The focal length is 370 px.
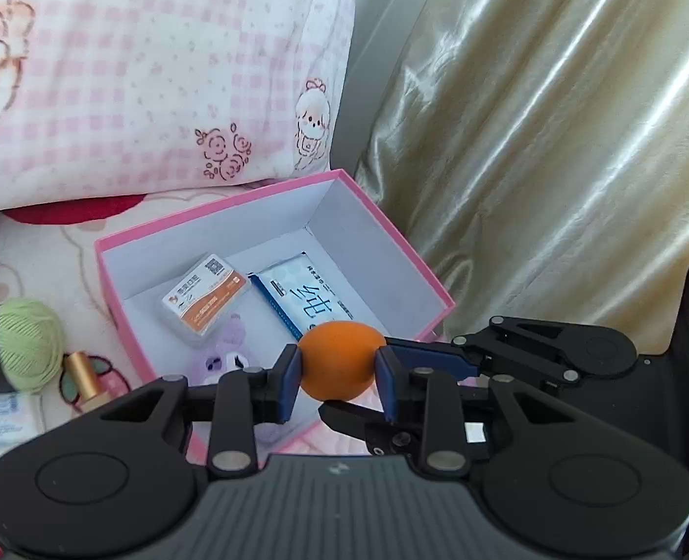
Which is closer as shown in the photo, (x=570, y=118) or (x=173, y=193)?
(x=173, y=193)

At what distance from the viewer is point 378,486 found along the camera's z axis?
2.18 inches

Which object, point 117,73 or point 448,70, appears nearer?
point 117,73

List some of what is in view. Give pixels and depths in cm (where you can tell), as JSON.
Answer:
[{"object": "gold curtain", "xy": [553, 138], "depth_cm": 56.6}, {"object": "gold-capped foundation bottle", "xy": [83, 374], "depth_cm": 25.2}, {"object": "open pink box", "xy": [426, 271], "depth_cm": 38.6}, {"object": "blue-and-white tissue pack", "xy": [308, 300], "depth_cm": 40.2}, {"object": "orange egg-shaped sponge", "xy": [340, 359], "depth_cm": 14.4}, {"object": "green yarn ball", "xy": [5, 344]}]

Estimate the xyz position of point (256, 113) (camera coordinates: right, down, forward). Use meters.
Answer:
(-0.114, -0.215, 0.429)

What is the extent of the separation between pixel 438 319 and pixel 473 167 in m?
0.425

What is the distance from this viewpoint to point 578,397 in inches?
5.07

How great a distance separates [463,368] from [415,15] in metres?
0.883

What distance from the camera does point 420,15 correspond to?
542 mm

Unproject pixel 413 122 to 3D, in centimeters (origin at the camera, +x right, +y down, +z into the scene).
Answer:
(14.3, -32.0, 68.8)

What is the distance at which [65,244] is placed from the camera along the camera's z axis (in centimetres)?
30.4

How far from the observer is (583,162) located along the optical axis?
0.527m

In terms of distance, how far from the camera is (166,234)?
0.288 metres

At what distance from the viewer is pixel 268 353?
0.369m

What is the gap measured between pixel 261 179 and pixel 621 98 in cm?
62.3

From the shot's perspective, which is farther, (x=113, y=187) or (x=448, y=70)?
(x=448, y=70)

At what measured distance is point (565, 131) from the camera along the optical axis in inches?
21.43

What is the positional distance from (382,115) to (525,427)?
709 mm
